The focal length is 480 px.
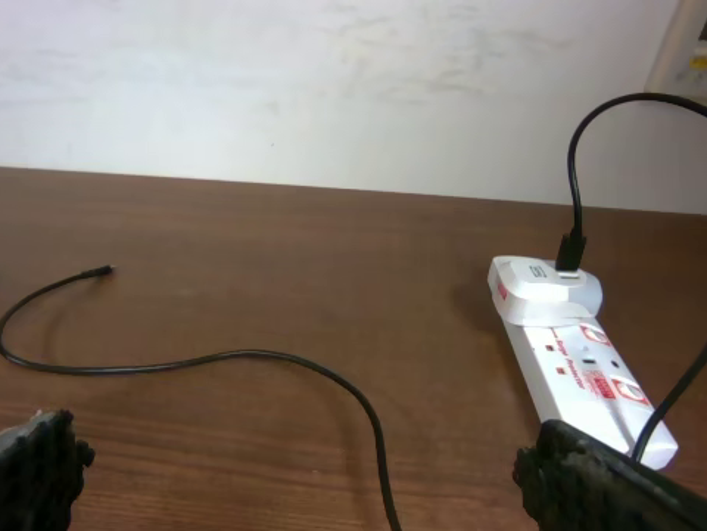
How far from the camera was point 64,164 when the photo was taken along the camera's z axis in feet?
1.944

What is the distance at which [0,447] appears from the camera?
70 mm

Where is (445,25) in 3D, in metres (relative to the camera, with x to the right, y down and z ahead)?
(0.098, -0.258, 0.523)

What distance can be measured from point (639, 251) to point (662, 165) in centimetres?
14.2

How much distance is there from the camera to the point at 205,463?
0.868 ft

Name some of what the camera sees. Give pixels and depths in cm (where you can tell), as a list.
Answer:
- socket [578,362]: 33.3 cm
- cable [209,356]

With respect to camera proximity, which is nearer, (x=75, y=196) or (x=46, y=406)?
(x=46, y=406)

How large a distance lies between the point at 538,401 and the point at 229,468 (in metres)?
0.201

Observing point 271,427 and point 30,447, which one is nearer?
point 30,447

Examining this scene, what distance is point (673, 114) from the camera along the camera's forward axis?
0.581m

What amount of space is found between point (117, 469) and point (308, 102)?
441 millimetres

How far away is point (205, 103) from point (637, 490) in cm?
58.1

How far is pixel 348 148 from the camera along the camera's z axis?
1.941ft

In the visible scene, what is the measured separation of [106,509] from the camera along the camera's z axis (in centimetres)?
23.4

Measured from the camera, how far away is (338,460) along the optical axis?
27.6 cm

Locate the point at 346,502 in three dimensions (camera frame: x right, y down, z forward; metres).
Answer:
(-0.004, 0.127, 0.256)

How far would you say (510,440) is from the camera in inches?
11.97

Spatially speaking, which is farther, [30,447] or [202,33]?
[202,33]
